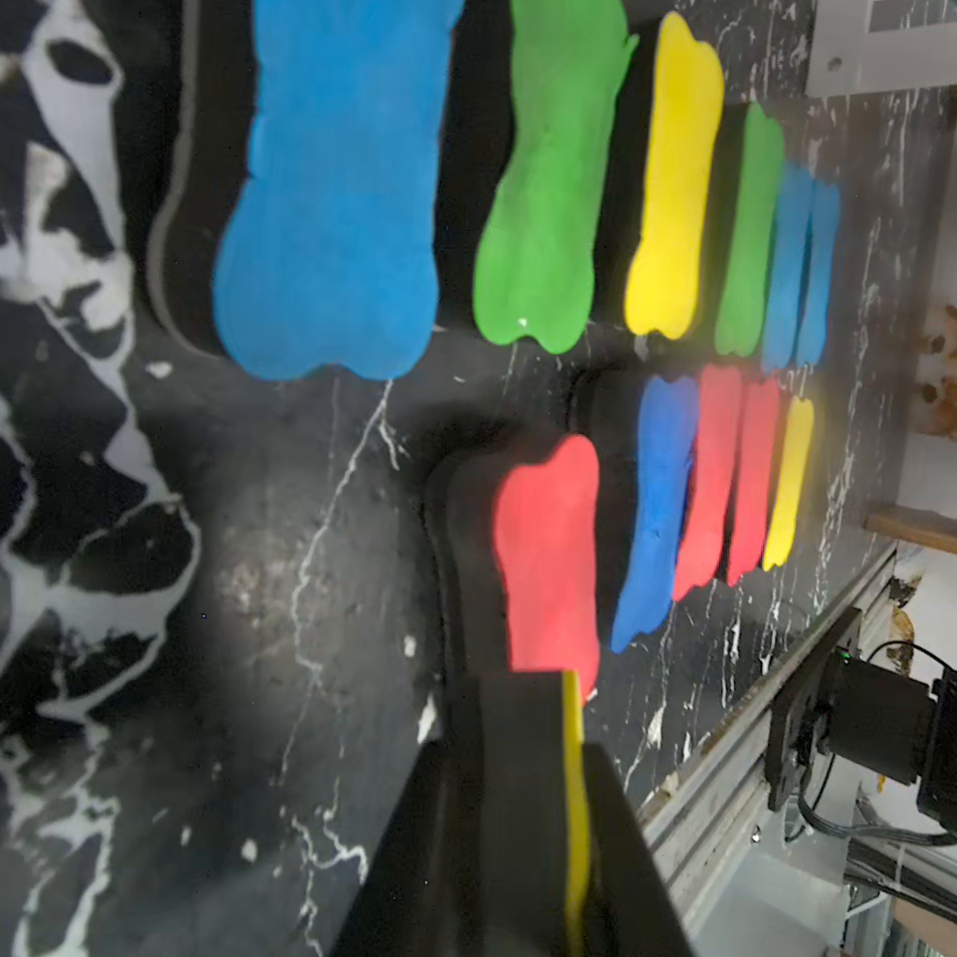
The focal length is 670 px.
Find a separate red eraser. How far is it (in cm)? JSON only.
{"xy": [697, 563], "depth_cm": 22.0}
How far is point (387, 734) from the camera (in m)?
0.14
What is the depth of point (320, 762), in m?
0.13
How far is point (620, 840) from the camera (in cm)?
7.4
